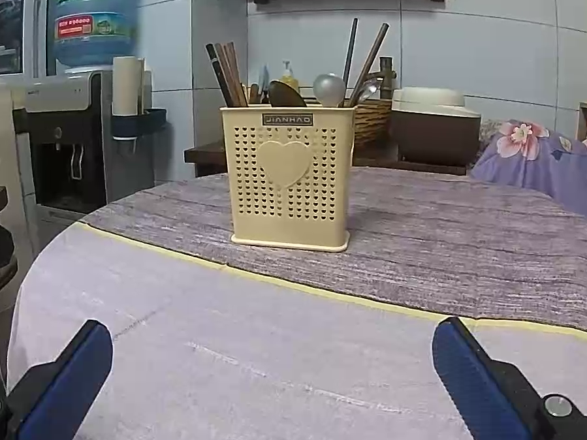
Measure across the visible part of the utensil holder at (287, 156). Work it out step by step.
Physical size ≈ 13.1 cm
Edges: (228, 178), (348, 179)
Size in the image = sqrt((348 - 228)^2 + (179 - 178)^2) = 120 px
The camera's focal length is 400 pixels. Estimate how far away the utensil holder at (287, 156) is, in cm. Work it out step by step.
Depth = focal length * physical size / size in the image = 400 * 13.1 / 120 = 43.7 cm
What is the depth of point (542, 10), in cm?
105.8
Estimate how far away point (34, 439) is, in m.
0.061
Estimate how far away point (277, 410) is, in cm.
21.1
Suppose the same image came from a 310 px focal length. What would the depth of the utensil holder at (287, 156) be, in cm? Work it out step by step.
Depth = focal length * physical size / size in the image = 310 * 13.1 / 120 = 33.8 cm
